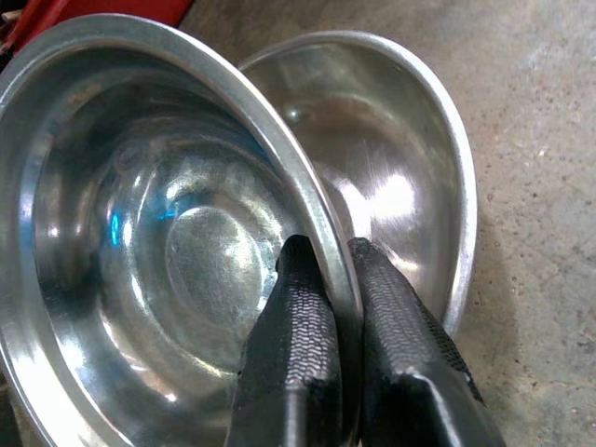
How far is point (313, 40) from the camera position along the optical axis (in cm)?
16.4

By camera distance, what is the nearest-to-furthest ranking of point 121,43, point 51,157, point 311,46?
point 121,43
point 51,157
point 311,46

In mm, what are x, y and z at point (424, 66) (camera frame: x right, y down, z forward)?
(49, -60, 147)

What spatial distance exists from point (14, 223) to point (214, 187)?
0.078 metres

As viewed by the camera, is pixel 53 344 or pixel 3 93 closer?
pixel 3 93

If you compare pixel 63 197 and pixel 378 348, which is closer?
pixel 378 348

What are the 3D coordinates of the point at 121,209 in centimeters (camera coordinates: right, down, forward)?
(-6.9, -0.4, 14.6)

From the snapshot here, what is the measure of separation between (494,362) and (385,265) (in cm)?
7.6

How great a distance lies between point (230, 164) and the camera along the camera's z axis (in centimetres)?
12.3

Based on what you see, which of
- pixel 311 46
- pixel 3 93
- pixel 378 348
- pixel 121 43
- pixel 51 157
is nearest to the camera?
pixel 378 348

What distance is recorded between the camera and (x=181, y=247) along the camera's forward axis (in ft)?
0.462

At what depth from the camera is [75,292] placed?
0.150 meters

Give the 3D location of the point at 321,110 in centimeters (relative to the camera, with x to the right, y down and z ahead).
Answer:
(1.0, -5.0, 17.3)

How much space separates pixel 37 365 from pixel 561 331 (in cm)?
18.2

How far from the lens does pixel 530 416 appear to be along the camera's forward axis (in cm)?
11.4

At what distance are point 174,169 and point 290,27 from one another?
15.5 cm

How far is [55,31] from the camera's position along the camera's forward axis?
9.5 centimetres

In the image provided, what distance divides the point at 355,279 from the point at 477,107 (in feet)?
0.368

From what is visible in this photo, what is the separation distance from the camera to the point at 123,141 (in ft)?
0.434

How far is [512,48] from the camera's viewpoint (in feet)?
0.465

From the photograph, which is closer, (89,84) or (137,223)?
(89,84)

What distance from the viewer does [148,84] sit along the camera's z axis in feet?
0.358

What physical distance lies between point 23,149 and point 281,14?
0.632 ft
